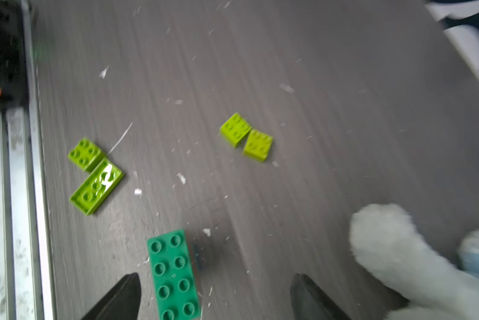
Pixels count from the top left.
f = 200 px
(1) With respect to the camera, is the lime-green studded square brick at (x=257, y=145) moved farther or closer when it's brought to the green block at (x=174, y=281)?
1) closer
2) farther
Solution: 1
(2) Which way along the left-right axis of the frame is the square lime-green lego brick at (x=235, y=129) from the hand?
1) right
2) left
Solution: 1
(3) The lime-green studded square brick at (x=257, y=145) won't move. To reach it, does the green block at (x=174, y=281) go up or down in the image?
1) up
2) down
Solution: 1
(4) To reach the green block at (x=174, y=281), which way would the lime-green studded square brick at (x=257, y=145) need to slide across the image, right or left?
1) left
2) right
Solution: 1
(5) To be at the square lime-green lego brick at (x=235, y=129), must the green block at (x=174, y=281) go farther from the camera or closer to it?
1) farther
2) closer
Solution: 1
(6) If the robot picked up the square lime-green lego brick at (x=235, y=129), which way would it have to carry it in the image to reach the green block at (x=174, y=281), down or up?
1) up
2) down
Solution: 2
